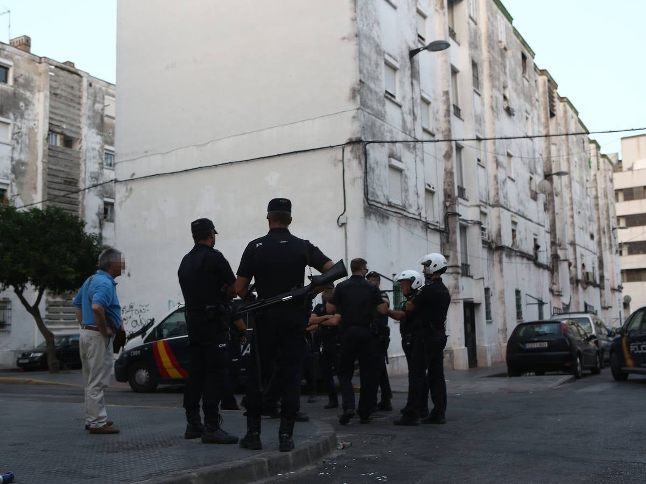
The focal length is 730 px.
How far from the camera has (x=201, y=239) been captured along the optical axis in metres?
6.42

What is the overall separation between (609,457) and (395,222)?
1456 cm

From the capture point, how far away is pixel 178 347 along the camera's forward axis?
1409cm

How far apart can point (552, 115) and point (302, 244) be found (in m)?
40.8

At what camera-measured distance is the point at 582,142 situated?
169 feet

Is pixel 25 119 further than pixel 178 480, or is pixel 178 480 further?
pixel 25 119

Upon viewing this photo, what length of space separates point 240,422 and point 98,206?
31.3 m

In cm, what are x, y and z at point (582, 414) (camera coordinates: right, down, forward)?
(324, 216, 919)

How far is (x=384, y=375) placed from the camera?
32.6 ft

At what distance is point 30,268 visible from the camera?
23.6 meters

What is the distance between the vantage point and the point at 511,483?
508cm

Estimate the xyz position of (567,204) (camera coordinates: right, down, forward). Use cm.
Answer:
(1491, -228, 4484)

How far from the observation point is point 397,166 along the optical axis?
20.5 metres

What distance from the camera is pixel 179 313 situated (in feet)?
46.6

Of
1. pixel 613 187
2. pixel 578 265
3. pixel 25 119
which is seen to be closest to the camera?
pixel 25 119

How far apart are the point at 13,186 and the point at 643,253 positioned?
65037 mm

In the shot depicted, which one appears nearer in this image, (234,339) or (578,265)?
(234,339)

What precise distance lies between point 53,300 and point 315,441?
100 ft

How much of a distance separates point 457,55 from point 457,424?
70.4 feet

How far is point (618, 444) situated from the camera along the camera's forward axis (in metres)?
6.69

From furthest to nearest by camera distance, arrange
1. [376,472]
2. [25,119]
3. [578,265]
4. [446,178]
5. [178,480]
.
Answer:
1. [578,265]
2. [25,119]
3. [446,178]
4. [376,472]
5. [178,480]

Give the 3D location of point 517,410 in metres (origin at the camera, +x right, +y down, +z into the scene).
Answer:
(2.66, 2.30, 10.03)

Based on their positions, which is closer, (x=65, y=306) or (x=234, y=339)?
(x=234, y=339)
